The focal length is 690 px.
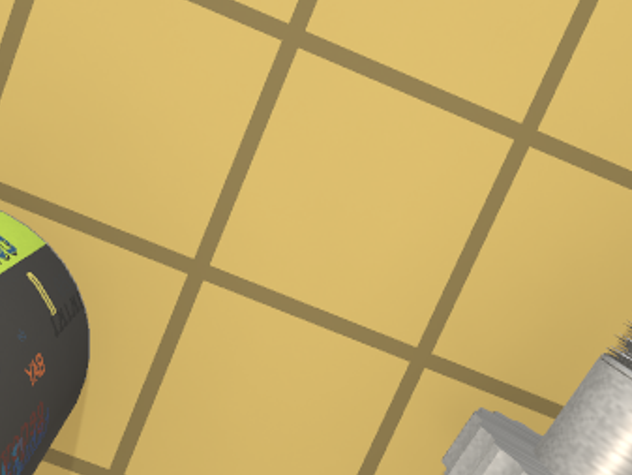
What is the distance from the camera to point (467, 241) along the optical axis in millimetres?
131

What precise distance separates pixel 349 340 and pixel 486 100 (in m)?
0.05

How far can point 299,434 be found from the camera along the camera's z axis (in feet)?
0.45

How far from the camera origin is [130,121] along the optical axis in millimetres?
122

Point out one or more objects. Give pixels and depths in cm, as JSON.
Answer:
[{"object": "bolt", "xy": [619, 430], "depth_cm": 11.2}]

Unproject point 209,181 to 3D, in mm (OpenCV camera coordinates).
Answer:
(-20, -10, 125)

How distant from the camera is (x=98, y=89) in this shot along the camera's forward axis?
12.0cm

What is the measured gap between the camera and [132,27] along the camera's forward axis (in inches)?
4.68

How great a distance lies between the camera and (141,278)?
12.7 cm

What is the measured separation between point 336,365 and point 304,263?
0.069 feet

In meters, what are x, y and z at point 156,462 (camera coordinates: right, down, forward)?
(-0.032, 0.044, 0.135)

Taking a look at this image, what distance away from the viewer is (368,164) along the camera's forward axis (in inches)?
5.01

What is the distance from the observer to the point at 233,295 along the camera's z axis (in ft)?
0.42
